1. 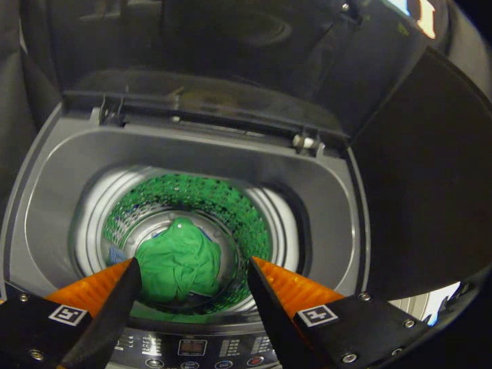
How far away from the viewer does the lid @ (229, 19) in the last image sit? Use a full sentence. The distance between the camera and the lid @ (229, 19) in the last image comes out to 15.6 centimeters.
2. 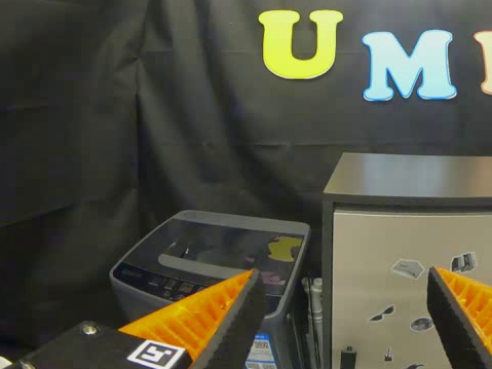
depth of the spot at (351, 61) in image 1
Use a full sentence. From where the picture was taken, the spot at (351, 61) in image 1 is about 20.5 centimeters away.
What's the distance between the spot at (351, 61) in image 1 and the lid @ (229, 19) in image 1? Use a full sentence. Taking depth into account, the spot at (351, 61) in image 1 and the lid @ (229, 19) in image 1 are 15.0 centimeters apart.
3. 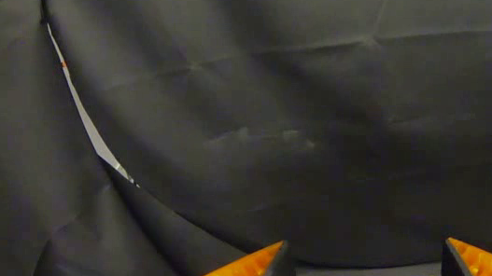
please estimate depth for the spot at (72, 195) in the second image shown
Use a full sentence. Along the camera's viewing axis, the spot at (72, 195) in the second image shown is 102.5 centimeters out.
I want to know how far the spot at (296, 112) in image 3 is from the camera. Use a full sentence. The camera sees the spot at (296, 112) in image 3 at a depth of 59.2 centimeters.
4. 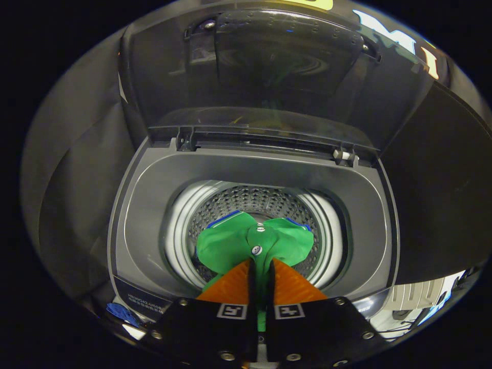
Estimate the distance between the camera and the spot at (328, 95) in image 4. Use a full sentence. Measured from the camera, the spot at (328, 95) in image 4 is 18.1 centimeters away.
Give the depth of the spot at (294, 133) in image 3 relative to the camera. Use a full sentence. The estimated depth of the spot at (294, 133) in image 3 from the camera is 62.0 centimeters.
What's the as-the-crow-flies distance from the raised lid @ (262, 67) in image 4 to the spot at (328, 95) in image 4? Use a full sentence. In the real scene, the raised lid @ (262, 67) in image 4 and the spot at (328, 95) in image 4 are separated by 10.0 centimeters, point to point.
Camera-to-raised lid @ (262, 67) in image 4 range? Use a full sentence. From the lens, the raised lid @ (262, 67) in image 4 is about 16.0 centimeters away.
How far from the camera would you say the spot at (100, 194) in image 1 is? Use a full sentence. Relative to the camera, the spot at (100, 194) in image 1 sits at a depth of 22.5 centimeters.
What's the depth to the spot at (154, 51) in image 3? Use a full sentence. The spot at (154, 51) in image 3 lies at roughly 52.1 centimeters from the camera.
